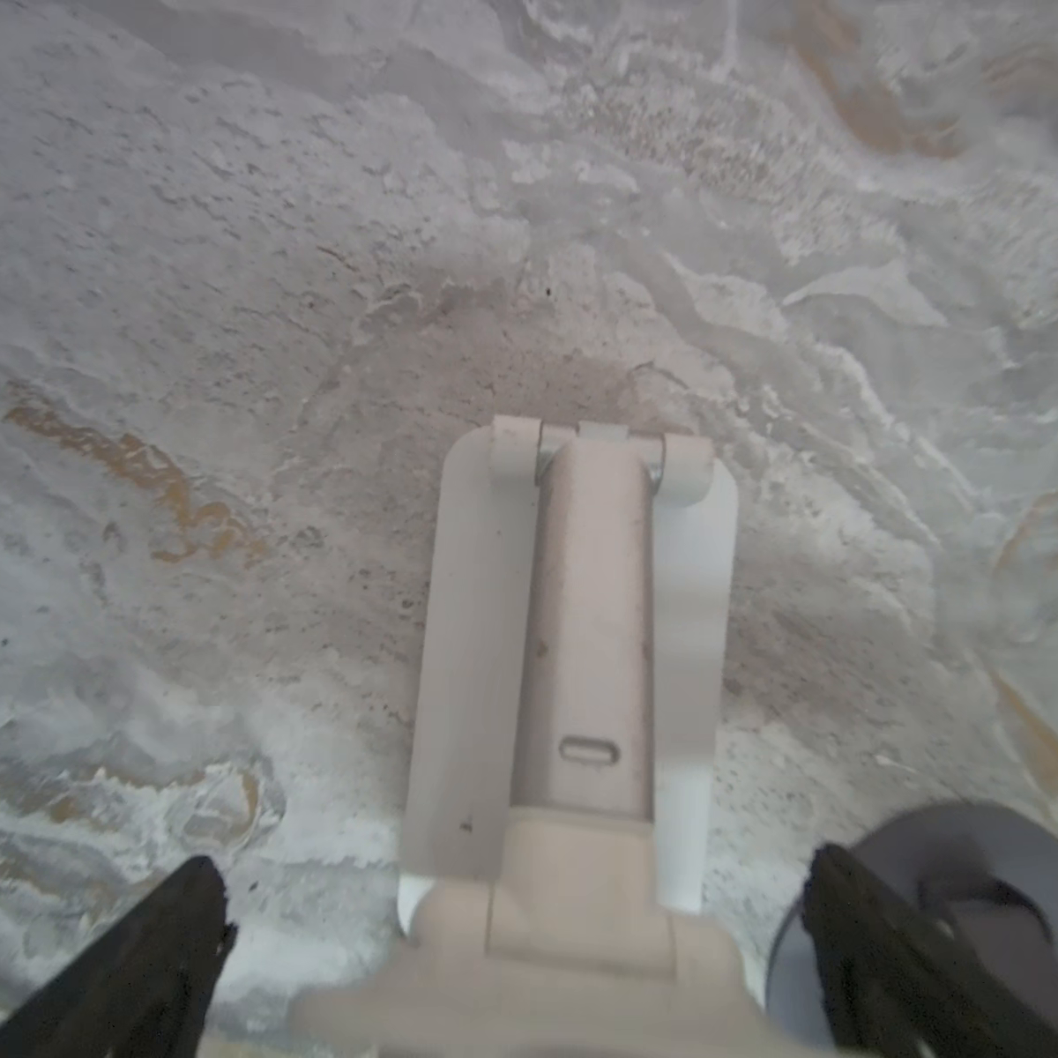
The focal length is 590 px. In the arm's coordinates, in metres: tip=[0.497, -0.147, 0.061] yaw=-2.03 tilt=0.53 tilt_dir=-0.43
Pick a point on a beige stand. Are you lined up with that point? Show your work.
Beige stand: pixel (573, 640)
Going straight down, the gripper lands at: (507, 890)
Offset right in the image: about 0.011 m
Offset up in the image: about 0.036 m
Image right, in the arm's axes = (cos(yaw), sin(yaw)) = (cos(-2.03), sin(-2.03)) = (-0.443, -0.896)
Image up, in the arm's axes = (-sin(yaw), cos(yaw)) = (0.896, -0.443)
Move = offset right * image right + offset up * image up = 0.011 * (-0.443, -0.896) + 0.036 * (0.896, -0.443) = (0.027, -0.026) m
Goal = tip + move = (0.497, -0.147) + (0.027, -0.026) = (0.524, -0.173) m
Length of the move = sqrt(0.027^2 + (-0.026)^2) = 0.037 m
Lined up (within 0.02 m)? 0.037 >= 0.02, so no
